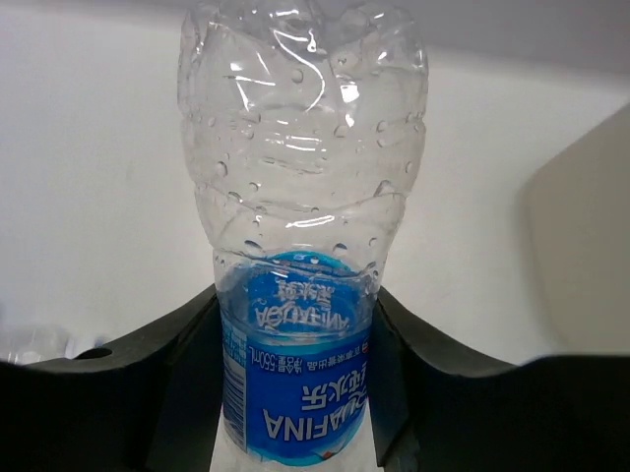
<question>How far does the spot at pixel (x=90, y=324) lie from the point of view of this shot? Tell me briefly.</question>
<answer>Roughly 34.5 centimeters from the viewpoint.</answer>
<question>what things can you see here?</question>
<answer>there's a see-through bottle with a blue label, two black gripper fingers, a pale object on the right and a bit of something clear at the lower left.</answer>
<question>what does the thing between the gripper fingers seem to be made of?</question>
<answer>it looks like thin, clear plastic.</answer>
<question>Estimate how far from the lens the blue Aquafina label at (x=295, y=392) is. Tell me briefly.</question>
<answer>Approximately 9.8 centimeters.</answer>
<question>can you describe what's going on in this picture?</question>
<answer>a gripper with two black fingers is holding an upside-down plastic bottle over a pale surface. the bottle looks empty, with some droplets inside and a blue label around it. there's a plain pale object off to the right and something clear and shiny at the lower left.</answer>
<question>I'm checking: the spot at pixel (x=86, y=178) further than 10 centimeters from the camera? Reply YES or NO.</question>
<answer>YES</answer>
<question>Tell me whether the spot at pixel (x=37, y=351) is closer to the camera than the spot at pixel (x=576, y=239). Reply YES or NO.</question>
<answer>NO</answer>
